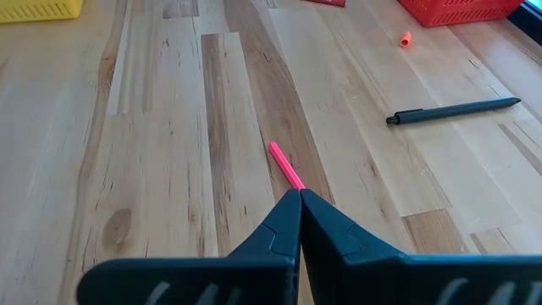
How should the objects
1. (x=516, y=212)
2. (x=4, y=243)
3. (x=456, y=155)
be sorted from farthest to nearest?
(x=456, y=155) → (x=516, y=212) → (x=4, y=243)

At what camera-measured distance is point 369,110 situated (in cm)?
26.0

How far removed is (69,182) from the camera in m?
0.20

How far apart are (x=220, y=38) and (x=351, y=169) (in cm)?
21.0

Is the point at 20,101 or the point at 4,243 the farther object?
the point at 20,101

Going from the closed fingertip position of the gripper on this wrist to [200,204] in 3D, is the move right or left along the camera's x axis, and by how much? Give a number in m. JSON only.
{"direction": "left", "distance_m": 0.065}

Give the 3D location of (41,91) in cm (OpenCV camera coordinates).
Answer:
(-21.8, -5.7, 25.3)

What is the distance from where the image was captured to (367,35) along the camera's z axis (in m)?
0.33

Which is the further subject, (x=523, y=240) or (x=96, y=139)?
(x=96, y=139)

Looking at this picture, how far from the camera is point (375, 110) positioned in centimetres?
26.1

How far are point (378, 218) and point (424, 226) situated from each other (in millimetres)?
33

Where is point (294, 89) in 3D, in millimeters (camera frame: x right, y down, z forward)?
(18, -62, 271)

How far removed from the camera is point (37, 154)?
8.43 inches

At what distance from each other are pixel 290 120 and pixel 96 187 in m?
0.16

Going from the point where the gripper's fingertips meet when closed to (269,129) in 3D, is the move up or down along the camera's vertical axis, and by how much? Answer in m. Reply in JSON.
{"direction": "up", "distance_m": 0.039}

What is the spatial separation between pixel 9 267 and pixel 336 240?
211 millimetres

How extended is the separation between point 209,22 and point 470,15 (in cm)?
32.8

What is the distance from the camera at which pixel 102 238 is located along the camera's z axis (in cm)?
18.0

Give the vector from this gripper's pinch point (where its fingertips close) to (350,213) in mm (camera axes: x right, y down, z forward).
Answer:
(43, 25, 91)

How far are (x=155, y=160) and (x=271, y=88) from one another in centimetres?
12.6

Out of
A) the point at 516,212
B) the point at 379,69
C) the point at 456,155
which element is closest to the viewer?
the point at 516,212

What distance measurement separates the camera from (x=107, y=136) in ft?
0.75

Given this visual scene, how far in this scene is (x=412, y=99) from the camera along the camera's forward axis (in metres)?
0.27

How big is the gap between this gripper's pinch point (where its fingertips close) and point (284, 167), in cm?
10.6

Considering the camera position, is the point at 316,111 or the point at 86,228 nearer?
the point at 86,228

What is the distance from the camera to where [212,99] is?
0.26m

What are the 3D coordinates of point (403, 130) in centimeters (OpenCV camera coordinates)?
(11.5, -2.0, 24.8)
